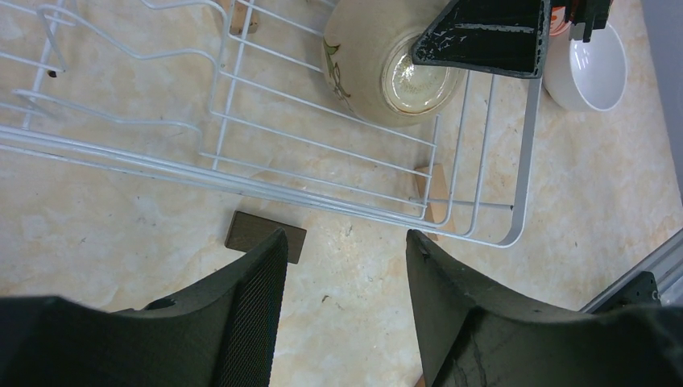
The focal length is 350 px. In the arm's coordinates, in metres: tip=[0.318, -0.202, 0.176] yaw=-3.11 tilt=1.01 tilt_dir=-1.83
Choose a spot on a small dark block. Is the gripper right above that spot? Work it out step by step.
Small dark block: pixel (252, 227)
Going straight down, the gripper lands at: (269, 230)
Gap right in the image: about -0.017 m
Gap up in the image: about 0.003 m
Image right, in the arm's axes = (cos(yaw), sin(yaw)) = (cos(-3.11), sin(-3.11)) = (-1.000, -0.032)
Image up, in the arm's axes = (-sin(yaw), cos(yaw)) = (0.032, -1.000)
Move = gap right * image right + gap up * image up = -0.017 * (-1.000, -0.032) + 0.003 * (0.032, -1.000) = (0.017, -0.002) m
Target = tip + move = (0.318, -0.202) + (0.017, -0.002) = (0.335, -0.204) m
Length of the move = sqrt(0.017^2 + (-0.002)^2) = 0.017 m
Lined up (within 0.02 m)? 0.017 < 0.02, so yes
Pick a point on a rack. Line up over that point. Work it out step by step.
Rack: pixel (307, 160)
Going straight down, the gripper lands at: (269, 230)
Gap right in the image: about 0.032 m
Gap up in the image: about 0.061 m
Image right, in the arm's axes = (cos(yaw), sin(yaw)) = (cos(-3.11), sin(-3.11)) = (-1.000, -0.032)
Image up, in the arm's axes = (-sin(yaw), cos(yaw)) = (0.032, -1.000)
Move = gap right * image right + gap up * image up = 0.032 * (-1.000, -0.032) + 0.061 * (0.032, -1.000) = (-0.030, -0.062) m
Target = tip + move = (0.318, -0.202) + (-0.030, -0.062) = (0.288, -0.264) m
Length of the move = sqrt((-0.030)^2 + (-0.062)^2) = 0.069 m
Lined up before the move (within 0.02 m)? 0.069 >= 0.02, so no
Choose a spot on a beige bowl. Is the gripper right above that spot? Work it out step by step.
Beige bowl: pixel (395, 93)
Going straight down, the gripper lands at: (269, 230)
Gap right in the image: about 0.065 m
Gap up in the image: about 0.096 m
Image right, in the arm's axes = (cos(yaw), sin(yaw)) = (cos(-3.11), sin(-3.11)) = (-1.000, -0.032)
Image up, in the arm's axes = (-sin(yaw), cos(yaw)) = (0.032, -1.000)
Move = gap right * image right + gap up * image up = 0.065 * (-1.000, -0.032) + 0.096 * (0.032, -1.000) = (-0.062, -0.098) m
Target = tip + move = (0.318, -0.202) + (-0.062, -0.098) = (0.256, -0.300) m
Length of the move = sqrt((-0.062)^2 + (-0.098)^2) = 0.116 m
Lined up (within 0.02 m)? 0.116 >= 0.02, so no
